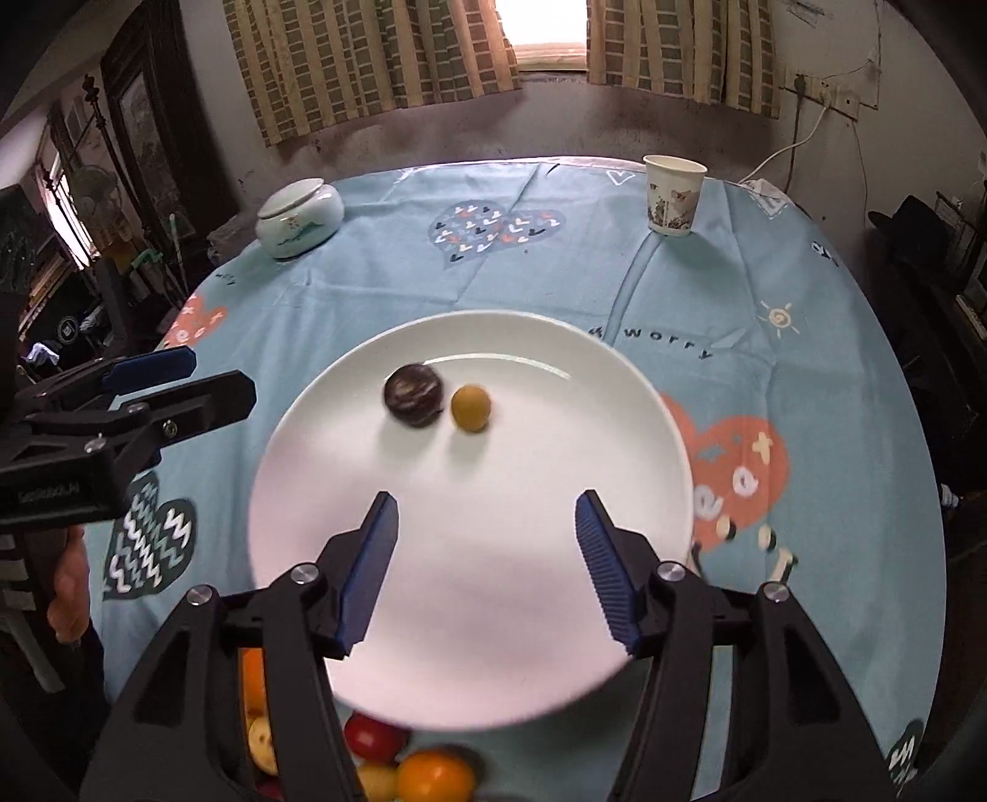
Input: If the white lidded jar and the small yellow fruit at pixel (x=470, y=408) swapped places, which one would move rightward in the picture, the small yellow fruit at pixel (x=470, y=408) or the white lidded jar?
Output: the white lidded jar
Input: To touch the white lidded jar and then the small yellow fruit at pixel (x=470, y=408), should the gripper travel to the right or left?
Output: right
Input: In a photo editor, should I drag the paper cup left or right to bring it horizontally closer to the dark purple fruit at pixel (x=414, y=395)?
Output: left
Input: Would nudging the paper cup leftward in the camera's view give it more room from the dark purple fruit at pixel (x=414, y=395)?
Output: no
